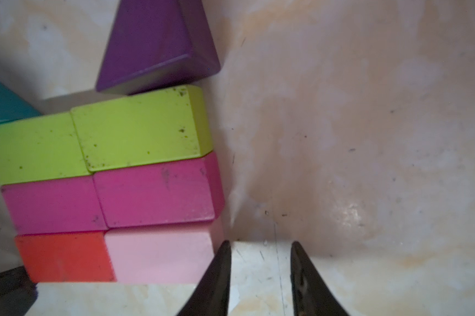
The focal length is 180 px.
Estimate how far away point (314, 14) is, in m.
0.080
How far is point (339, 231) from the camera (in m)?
0.097
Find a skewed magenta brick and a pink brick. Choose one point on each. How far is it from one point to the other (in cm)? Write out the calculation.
Skewed magenta brick: at (168, 192), depth ≈ 8.8 cm
Pink brick: at (55, 205), depth ≈ 9.7 cm
Offset in the image plane ≈ 6.5 cm
Depth offset = 9.7 − 8.8 = 0.9 cm
Straight-line distance = √(offset in the image plane² + depth offset²) = √(6.5² + 0.9²) = 6.6 cm
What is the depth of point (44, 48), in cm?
9.8
